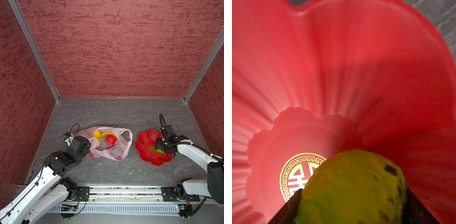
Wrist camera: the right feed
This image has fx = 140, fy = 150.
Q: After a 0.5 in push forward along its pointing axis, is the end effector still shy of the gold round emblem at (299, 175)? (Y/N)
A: Y
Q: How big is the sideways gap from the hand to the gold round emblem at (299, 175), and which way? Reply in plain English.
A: Seen from the wrist camera, the gold round emblem at (299, 175) is offset from the fingertips by 1.8 in left.
